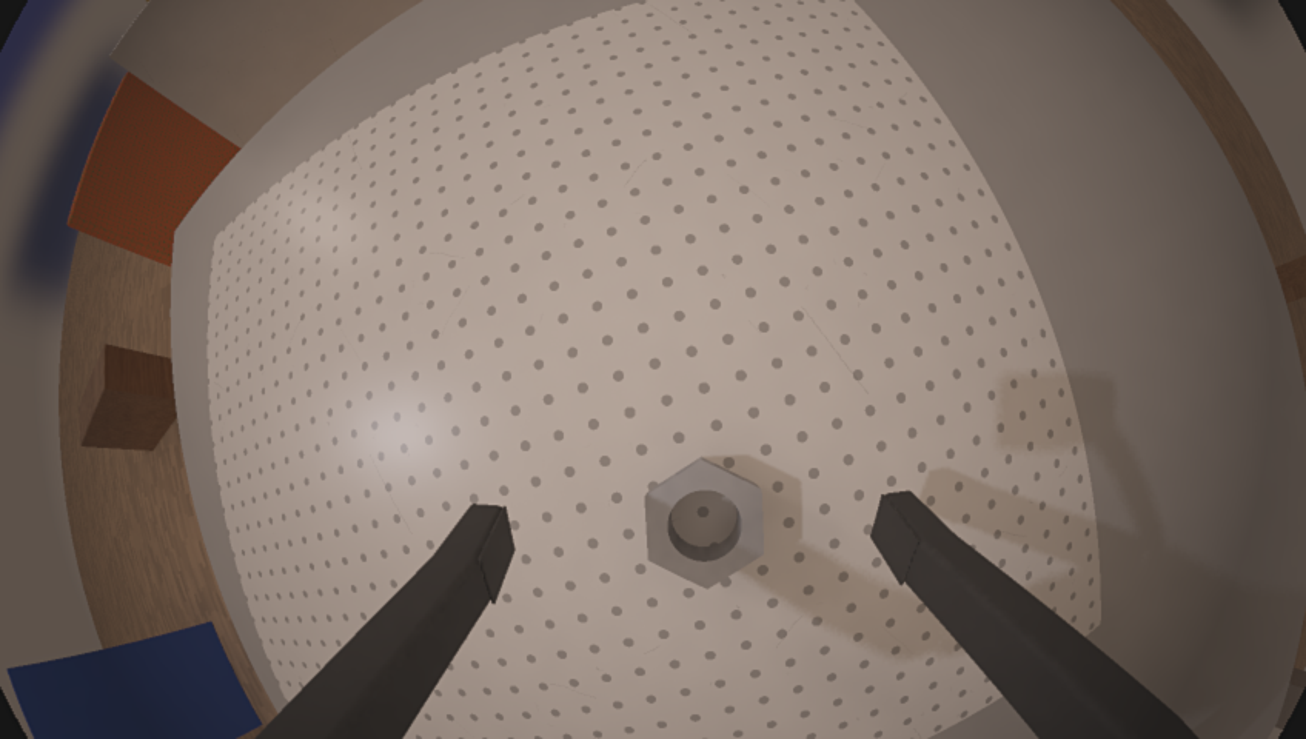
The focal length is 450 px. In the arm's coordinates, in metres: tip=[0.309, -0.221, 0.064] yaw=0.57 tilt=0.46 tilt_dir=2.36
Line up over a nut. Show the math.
Nut: pixel (713, 556)
Spot straight below the gripper: (700, 502)
Error right in the image: about 0.003 m
Error up in the image: about -0.014 m
Image right, in the arm's axes = (cos(yaw), sin(yaw)) = (cos(0.57), sin(0.57)) = (0.842, 0.540)
Image up, in the arm's axes = (-sin(yaw), cos(yaw)) = (-0.540, 0.842)
Move = error right * image right + error up * image up = 0.003 * (0.842, 0.540) + (-0.014) * (-0.540, 0.842) = (0.010, -0.010) m
New position = tip + move = (0.309, -0.221) + (0.010, -0.010) = (0.319, -0.231) m
Distance to move = sqrt(0.010^2 + (-0.010)^2) = 0.014 m
Lined up to begin with (within 0.02 m)? 0.014 < 0.02, so yes
